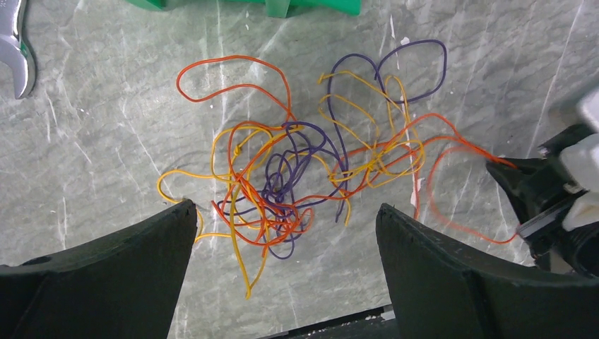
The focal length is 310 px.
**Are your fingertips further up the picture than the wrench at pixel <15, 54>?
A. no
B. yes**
A. no

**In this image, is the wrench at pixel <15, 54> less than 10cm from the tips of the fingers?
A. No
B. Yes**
A. No

